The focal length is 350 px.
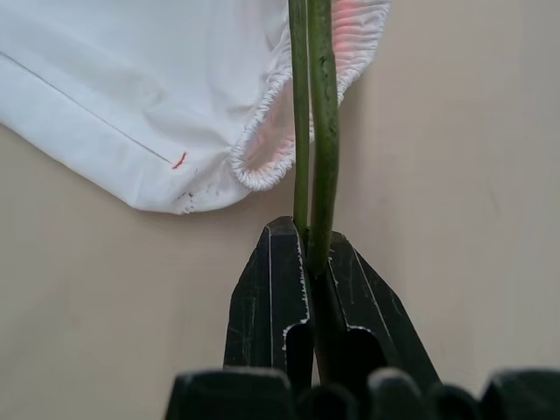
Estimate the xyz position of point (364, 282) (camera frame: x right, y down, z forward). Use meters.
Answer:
(0.017, 0.014, 0.067)

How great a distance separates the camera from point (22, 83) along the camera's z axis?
6.51 inches

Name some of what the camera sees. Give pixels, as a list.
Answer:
- wire hanger (313, 114)

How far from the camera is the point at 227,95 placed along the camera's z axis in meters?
0.147

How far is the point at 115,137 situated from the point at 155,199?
35 mm

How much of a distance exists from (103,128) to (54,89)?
35 mm

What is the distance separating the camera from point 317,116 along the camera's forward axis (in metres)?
0.061

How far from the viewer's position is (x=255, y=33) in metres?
0.159

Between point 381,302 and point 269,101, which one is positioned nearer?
point 381,302

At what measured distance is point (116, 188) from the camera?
15.5cm

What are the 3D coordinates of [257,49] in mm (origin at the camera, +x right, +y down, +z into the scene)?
(-8, -71, 152)

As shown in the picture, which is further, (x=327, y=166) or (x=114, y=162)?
(x=114, y=162)

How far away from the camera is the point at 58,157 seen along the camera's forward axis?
0.158m

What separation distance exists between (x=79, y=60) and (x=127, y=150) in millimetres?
61

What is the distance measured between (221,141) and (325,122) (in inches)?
3.40

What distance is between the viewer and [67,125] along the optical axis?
0.161 metres

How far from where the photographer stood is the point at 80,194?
0.156 metres

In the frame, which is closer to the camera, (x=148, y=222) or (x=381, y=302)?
(x=381, y=302)
